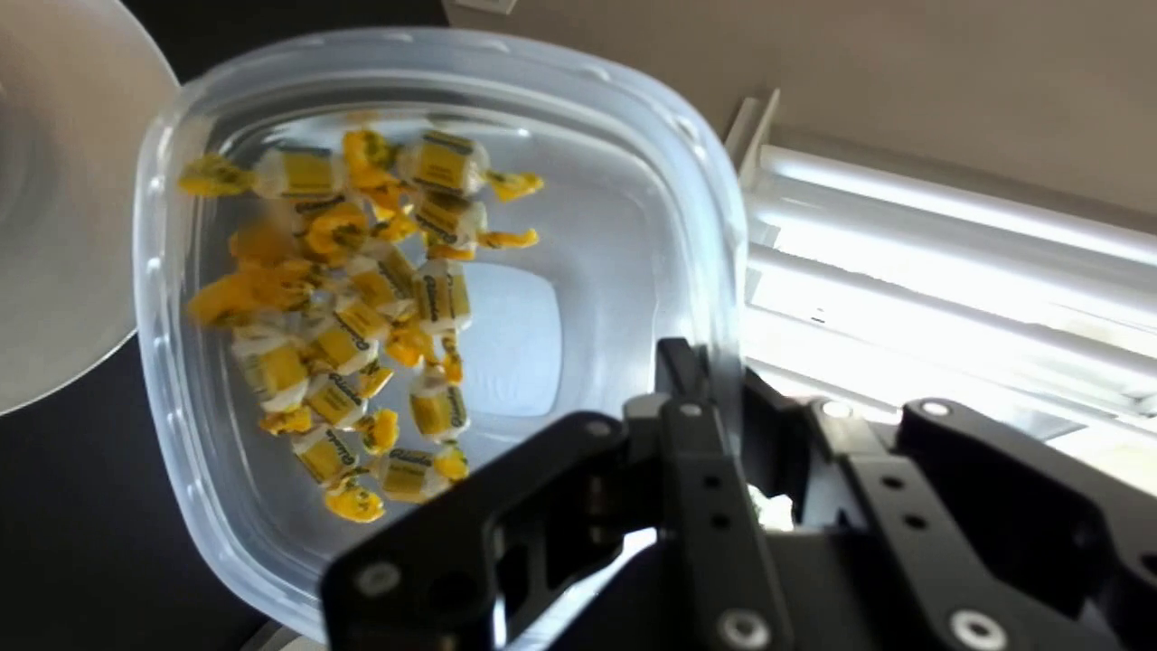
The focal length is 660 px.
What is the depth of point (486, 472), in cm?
10.8
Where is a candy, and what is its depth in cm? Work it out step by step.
Position in the image: (444, 161)
Opposite edges: (398, 152), (539, 187)
Span in the image = √((539 - 398)² + (187 - 152)²) = 145 px
Real span ≈ 4.2 cm
Depth = focal length · real span / span in the image = 660 · 4.2 / 145 = 19.1 cm
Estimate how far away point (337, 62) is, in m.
0.178
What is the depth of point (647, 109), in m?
0.168
